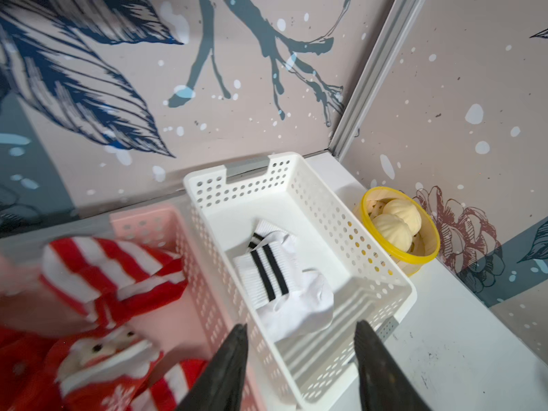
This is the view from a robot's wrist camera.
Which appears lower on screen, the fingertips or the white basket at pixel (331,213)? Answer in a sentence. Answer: In the 2D image, the fingertips appear lower than the white basket at pixel (331,213).
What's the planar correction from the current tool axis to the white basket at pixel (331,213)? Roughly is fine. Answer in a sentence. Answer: To center the white basket at pixel (331,213) on the tool axis, the gripper moves 6 centimeters to the right and 11 centimeters down.
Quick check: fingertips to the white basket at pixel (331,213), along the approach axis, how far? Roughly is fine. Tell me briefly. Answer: Something like 28 centimeters.
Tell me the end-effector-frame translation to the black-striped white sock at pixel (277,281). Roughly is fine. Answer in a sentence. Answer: It's 3 centimeters to the left, 14 centimeters down and 16 centimeters forward.
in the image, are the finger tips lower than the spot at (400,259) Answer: Yes.
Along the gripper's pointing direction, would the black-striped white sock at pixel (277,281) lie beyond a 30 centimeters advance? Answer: no
